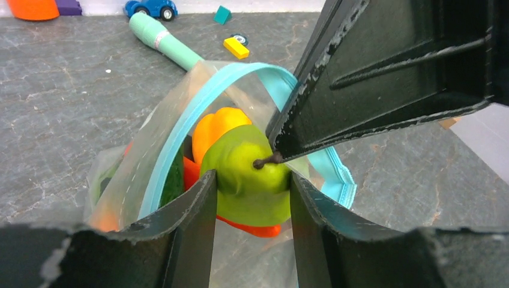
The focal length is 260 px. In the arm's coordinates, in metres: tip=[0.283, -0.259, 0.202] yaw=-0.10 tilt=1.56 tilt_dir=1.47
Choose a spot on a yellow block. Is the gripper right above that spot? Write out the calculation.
Yellow block: at (232, 44)
Where the gripper would land: (255, 177)
Error right in the picture ≈ -0.003 m
Error up in the picture ≈ 0.400 m
Picture right, in the arm's axes = (cos(yaw), sin(yaw)) = (cos(-0.10), sin(-0.10)) = (0.995, -0.100)
Picture up, in the arm's axes = (-sin(yaw), cos(yaw)) = (0.100, 0.995)
Move = error right · picture right + error up · picture up = -0.003 · (0.995, -0.100) + 0.400 · (0.100, 0.995) = (0.037, 0.398) m
Goal = tip + move = (0.283, -0.259) + (0.037, 0.398) = (0.320, 0.139) m
Length of the move = √(0.037² + 0.398²) = 0.400 m
Lined up (within 0.02 m)? 0.400 ≥ 0.02, so no
